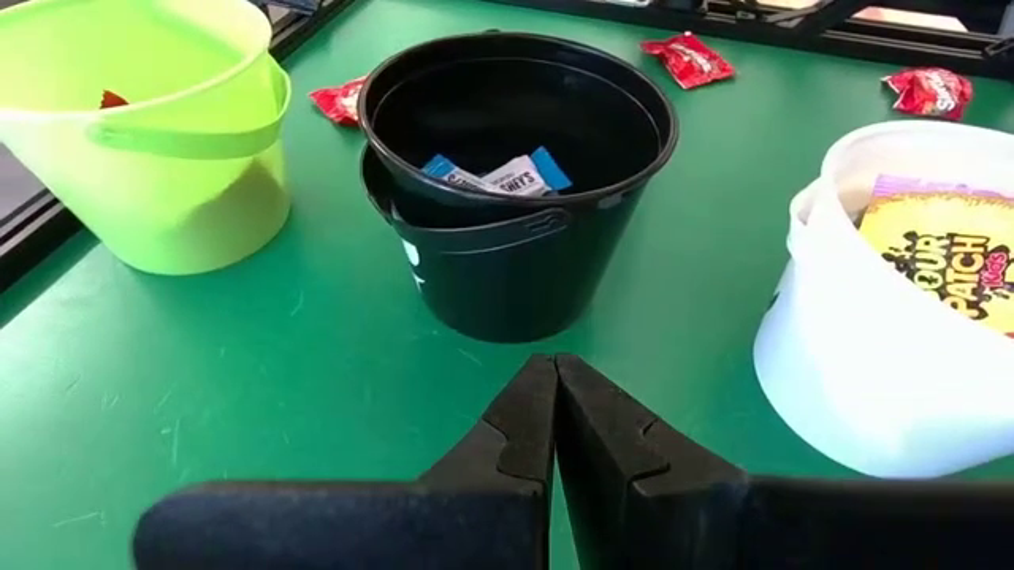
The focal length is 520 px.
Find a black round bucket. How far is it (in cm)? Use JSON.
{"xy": [477, 97], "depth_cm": 29.7}
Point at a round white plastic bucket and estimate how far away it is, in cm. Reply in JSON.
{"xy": [884, 377], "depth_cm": 20.0}
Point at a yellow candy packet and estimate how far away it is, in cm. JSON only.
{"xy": [938, 227], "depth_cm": 21.2}
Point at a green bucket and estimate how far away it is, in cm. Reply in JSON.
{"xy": [163, 167], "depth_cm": 24.5}
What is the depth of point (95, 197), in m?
0.253
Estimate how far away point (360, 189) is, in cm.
36.8
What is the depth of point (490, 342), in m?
0.287
